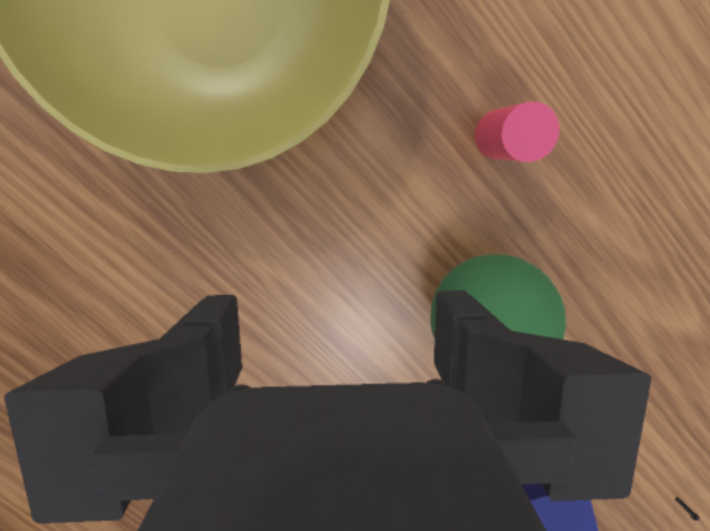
camera distance: the bolt at (693, 514) less than the cylinder at (517, 132)?
=> No
For the ball at (509, 293) and the point at (262, 326), whose distance to the camera is larger? Tell me briefly.
=> I think the point at (262, 326).
Check if the point at (336, 54) is closer to camera than the point at (119, 242).
=> Yes
Camera distance of the point at (696, 314)? Tell me briefly.
=> The depth is 10.6 inches.
